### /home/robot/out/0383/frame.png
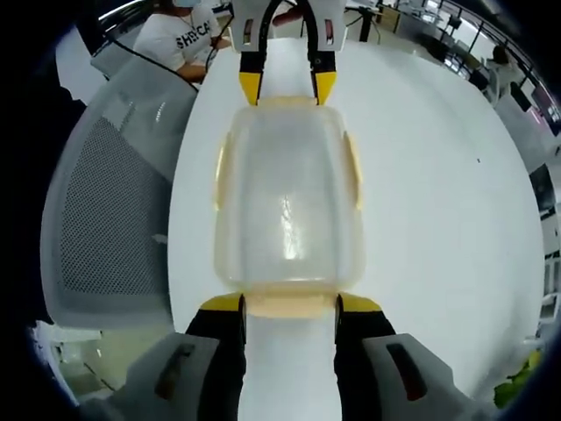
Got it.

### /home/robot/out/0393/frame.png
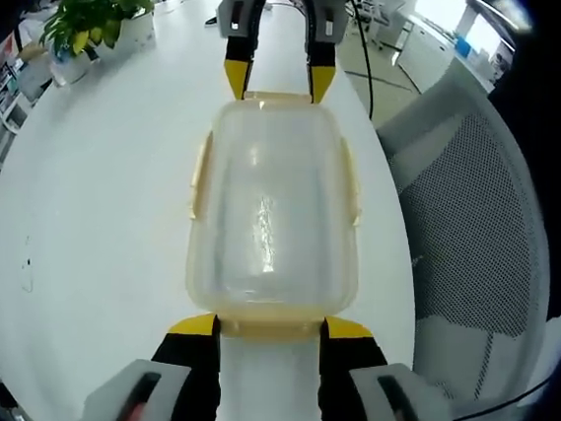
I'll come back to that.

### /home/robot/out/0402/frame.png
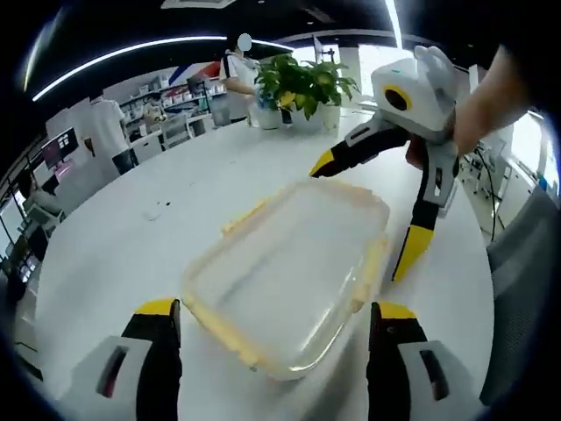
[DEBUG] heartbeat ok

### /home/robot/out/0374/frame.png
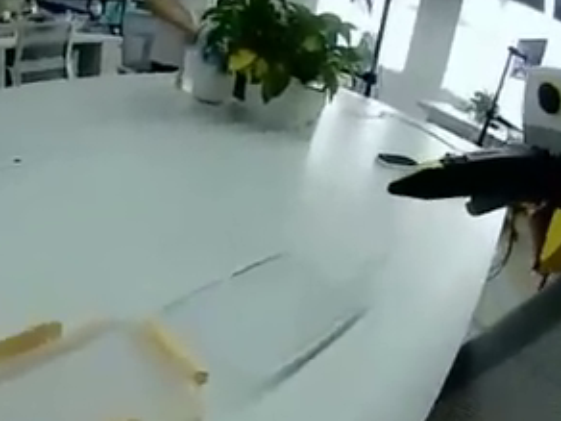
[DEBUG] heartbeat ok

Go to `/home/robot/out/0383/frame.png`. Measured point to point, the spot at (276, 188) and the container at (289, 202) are 2.1 centimetres apart.
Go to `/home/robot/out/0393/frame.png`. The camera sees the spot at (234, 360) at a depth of 15.6 centimetres.
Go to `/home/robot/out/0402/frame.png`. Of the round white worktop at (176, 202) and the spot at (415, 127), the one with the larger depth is the round white worktop at (176, 202).
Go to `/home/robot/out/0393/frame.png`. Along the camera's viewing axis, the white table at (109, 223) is 19.0 centimetres out.
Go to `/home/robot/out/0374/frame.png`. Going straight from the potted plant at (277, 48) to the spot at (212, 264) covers 59.4 centimetres.
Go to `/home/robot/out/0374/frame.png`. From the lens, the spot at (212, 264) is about 38.6 centimetres away.
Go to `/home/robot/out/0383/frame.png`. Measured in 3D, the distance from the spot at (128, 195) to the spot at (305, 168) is 24.1 centimetres.
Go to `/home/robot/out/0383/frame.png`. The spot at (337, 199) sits 19.0 centimetres from the camera.
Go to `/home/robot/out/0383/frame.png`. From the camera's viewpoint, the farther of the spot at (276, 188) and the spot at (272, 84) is the spot at (272, 84).
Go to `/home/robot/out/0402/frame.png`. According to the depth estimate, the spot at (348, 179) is 34.8 centimetres from the camera.
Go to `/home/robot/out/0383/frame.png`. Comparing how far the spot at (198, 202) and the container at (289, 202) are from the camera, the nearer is the container at (289, 202).
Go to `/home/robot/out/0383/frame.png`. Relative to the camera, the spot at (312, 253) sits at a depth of 17.2 centimetres.
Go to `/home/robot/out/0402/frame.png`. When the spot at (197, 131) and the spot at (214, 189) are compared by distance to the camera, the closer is the spot at (214, 189).
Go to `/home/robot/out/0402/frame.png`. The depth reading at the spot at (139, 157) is 227.6 centimetres.
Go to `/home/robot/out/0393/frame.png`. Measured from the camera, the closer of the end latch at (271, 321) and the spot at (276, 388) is the end latch at (271, 321).
